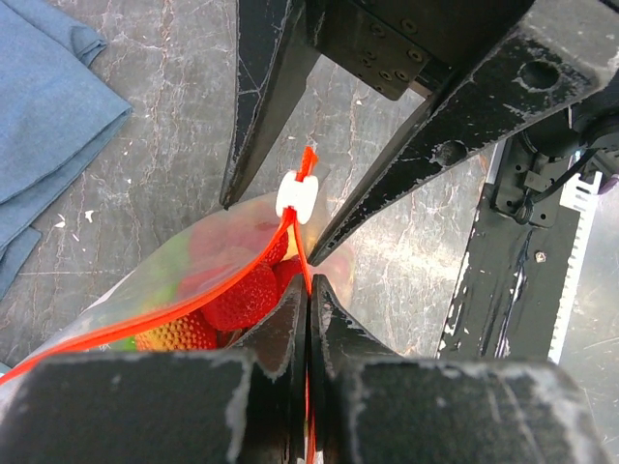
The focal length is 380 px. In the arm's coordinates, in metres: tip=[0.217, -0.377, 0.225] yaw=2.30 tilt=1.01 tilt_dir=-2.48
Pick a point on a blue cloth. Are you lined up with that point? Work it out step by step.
Blue cloth: at (61, 115)
Where the gripper would land if lowered straight down: (288, 280)
Error right in the image ≈ -0.199 m
Error up in the image ≈ 0.142 m
Image right, in the arm's axes = (cos(yaw), sin(yaw)) = (cos(2.30), sin(2.30)) = (-0.666, 0.746)
Image up, in the arm's axes = (-sin(yaw), cos(yaw)) = (-0.746, -0.666)
Move = error right × image right + error up × image up = -0.199 × (-0.666, 0.746) + 0.142 × (-0.746, -0.666) = (0.027, -0.243) m
New position = tip + move = (0.217, -0.377) + (0.027, -0.243) = (0.244, -0.620) m
Distance to move = √(0.027² + (-0.243)²) = 0.244 m
Lined up (within 0.02 m)? 0.244 ≥ 0.02, so no
